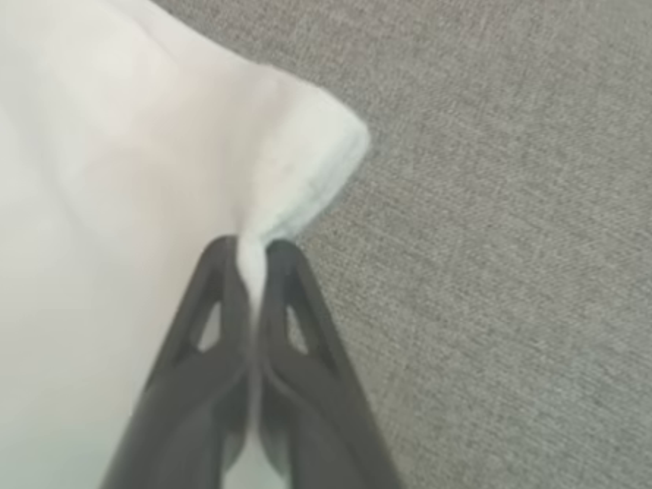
What's the z-distance of the point at (390, 114) from the camera?
Approx. 163 millimeters

Camera-to-point at (529, 236) range?
Approx. 164 millimeters

Where along the depth axis is the point at (605, 116), counting from the camera?
Approx. 178 millimeters

Is the point at (46, 76) less than 200 millimeters out from the lens?
Yes

Find the depth of the point at (579, 38).
Approx. 184 millimeters

Check whether the distance from the camera to the point at (347, 2) exceeds 300 millimeters.
No

